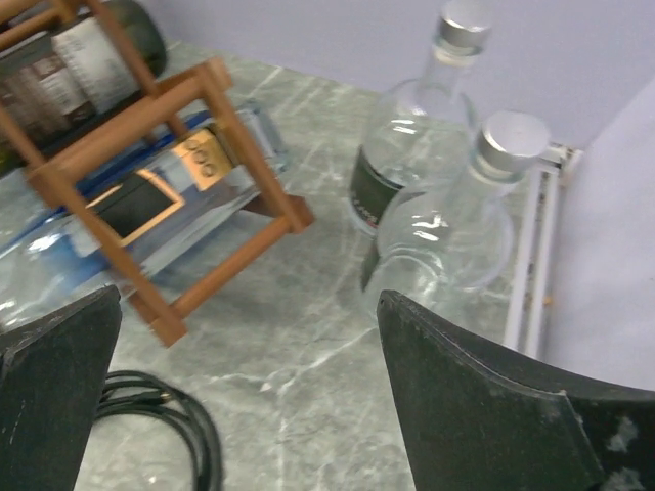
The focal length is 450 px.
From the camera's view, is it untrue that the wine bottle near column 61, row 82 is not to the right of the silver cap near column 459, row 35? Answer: no
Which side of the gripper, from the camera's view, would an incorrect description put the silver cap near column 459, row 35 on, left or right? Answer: left
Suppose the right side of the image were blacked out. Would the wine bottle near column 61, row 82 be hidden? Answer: no
